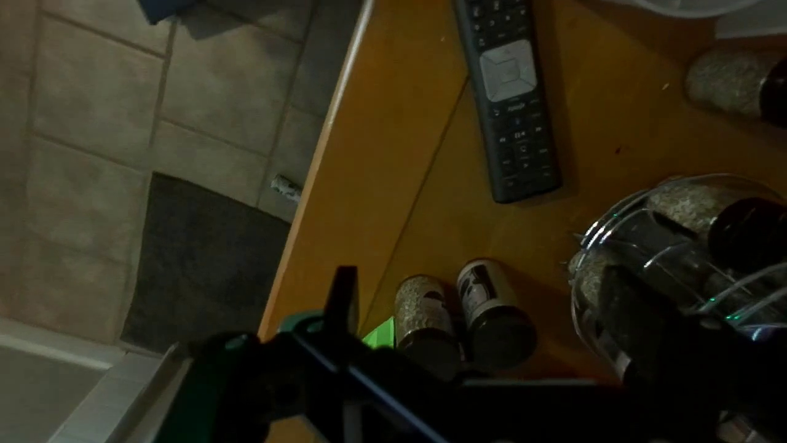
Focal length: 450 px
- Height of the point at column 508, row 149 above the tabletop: 2.8 centimeters.
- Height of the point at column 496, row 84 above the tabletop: 2.7 centimeters.
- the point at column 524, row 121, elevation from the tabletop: 2.8 centimeters.
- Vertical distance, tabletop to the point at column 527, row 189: 2.8 centimeters.
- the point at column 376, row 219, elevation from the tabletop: 0.0 centimeters.
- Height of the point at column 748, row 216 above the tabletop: 9.5 centimeters.
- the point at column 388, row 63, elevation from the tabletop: 0.0 centimeters.
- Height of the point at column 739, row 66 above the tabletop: 4.8 centimeters.
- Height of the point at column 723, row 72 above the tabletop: 3.8 centimeters.
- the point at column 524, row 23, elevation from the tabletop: 2.7 centimeters.
